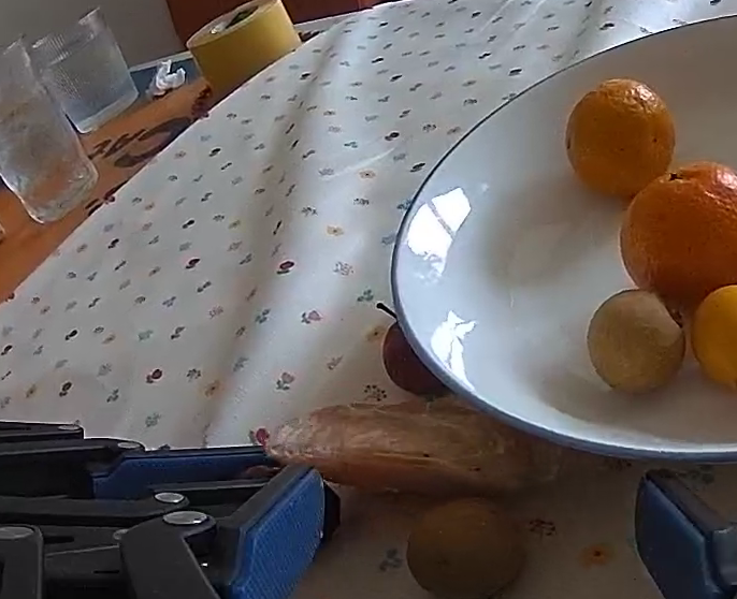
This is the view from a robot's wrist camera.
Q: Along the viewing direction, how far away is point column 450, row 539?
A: 18.1 centimeters
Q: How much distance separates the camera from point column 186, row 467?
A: 21.6 centimeters
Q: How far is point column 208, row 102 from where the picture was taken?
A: 61.0 centimeters
